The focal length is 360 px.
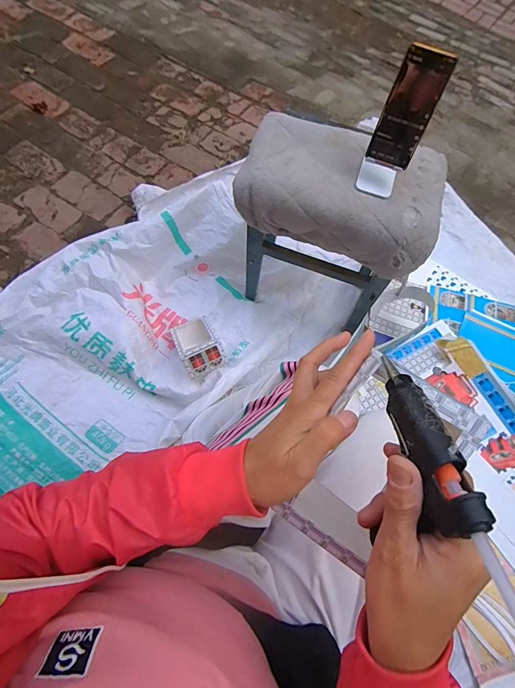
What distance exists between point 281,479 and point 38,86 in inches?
65.55

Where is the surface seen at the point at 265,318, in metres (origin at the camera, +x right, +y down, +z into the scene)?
(0.024, -0.076, 1.051)

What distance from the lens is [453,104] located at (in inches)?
59.85

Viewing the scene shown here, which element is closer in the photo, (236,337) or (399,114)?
(399,114)

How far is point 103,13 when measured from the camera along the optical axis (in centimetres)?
141.3

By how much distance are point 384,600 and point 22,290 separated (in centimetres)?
108.7

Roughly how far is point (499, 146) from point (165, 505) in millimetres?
1804

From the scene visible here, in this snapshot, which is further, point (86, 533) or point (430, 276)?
point (430, 276)

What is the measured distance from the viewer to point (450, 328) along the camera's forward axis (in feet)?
3.297

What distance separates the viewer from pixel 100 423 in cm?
89.9

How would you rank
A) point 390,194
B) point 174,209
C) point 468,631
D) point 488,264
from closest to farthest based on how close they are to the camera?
point 390,194 < point 468,631 < point 174,209 < point 488,264

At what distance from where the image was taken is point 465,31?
6.354 feet

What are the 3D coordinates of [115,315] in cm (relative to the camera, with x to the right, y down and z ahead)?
(-37.4, -7.6, 95.3)

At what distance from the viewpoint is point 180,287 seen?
1053 mm

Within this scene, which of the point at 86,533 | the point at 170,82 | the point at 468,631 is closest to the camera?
the point at 86,533

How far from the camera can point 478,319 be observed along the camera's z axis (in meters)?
1.021

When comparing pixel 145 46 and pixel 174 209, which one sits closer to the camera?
pixel 174 209

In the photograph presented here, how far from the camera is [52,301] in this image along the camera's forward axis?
0.970 m

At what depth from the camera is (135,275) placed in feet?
3.313

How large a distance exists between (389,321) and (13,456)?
100.7cm

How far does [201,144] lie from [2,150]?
67.3 centimetres

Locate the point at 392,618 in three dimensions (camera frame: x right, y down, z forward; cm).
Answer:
(8.0, 16.1, 21.2)

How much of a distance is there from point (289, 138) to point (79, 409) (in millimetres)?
785
